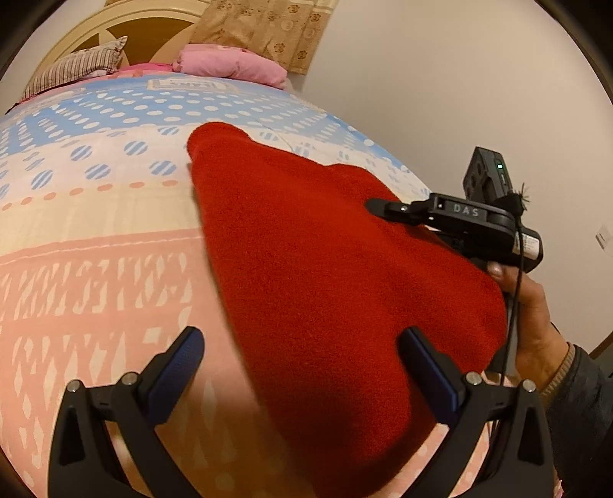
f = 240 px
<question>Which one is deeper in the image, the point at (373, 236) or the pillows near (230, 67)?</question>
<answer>The pillows near (230, 67) is the more distant one.</answer>
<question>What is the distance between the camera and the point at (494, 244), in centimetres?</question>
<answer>Looks like 13.7 cm.</answer>
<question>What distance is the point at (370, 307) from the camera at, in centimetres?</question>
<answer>11.1 cm or so.</answer>
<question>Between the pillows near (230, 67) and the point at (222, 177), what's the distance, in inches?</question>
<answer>Estimated: 39.9 in.</answer>
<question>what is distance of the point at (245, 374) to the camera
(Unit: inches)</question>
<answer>It's 4.1 in away.</answer>
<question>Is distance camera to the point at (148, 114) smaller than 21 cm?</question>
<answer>no</answer>
